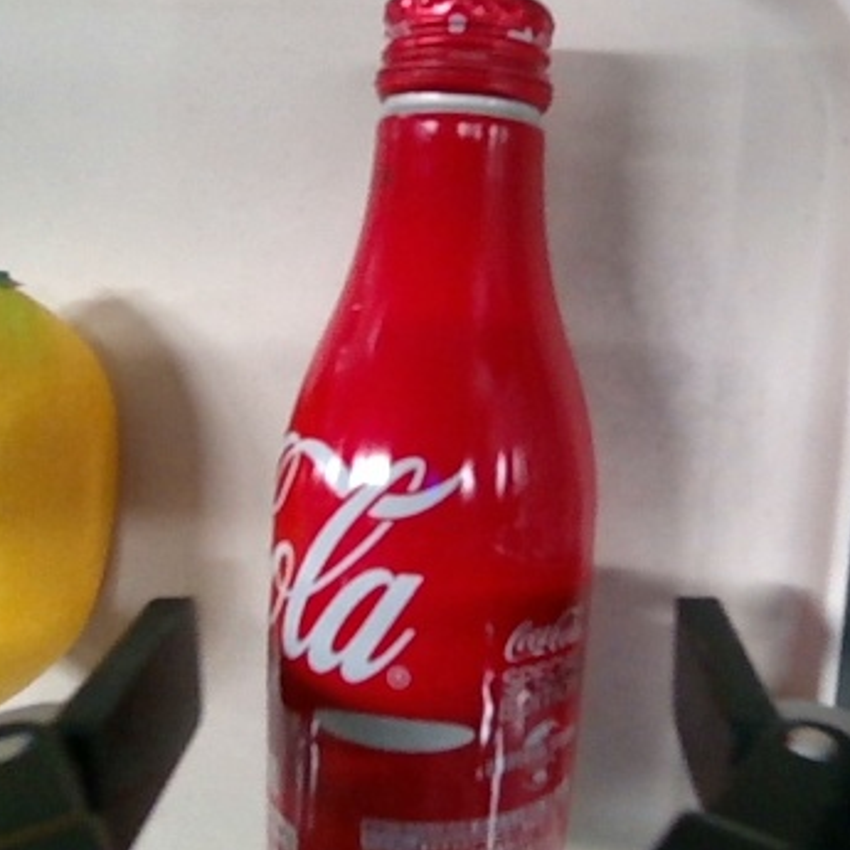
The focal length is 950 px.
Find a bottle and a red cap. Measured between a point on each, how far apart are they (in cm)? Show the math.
Bottle: at (432, 545), depth ≈ 13.9 cm
Red cap: at (459, 35), depth ≈ 15.4 cm
Difference across the image ≈ 7.9 cm
Depth difference = 15.4 − 13.9 = 1.5 cm
Total distance = √(difference across the image² + depth difference²) = √(7.9² + 1.5²) = 8.0 cm
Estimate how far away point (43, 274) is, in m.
0.218
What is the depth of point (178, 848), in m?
0.207
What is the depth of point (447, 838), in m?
0.140
